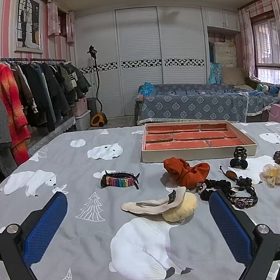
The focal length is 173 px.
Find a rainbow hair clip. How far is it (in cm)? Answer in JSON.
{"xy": [120, 181], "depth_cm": 35.2}
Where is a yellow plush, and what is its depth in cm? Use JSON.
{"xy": [185, 208], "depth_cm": 24.0}
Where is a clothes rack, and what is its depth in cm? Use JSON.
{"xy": [26, 93], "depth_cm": 123.9}
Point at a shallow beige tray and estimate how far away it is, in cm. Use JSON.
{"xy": [196, 154], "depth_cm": 42.1}
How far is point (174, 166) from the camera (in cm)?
32.8
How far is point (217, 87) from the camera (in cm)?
321.2
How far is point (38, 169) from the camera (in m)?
0.431
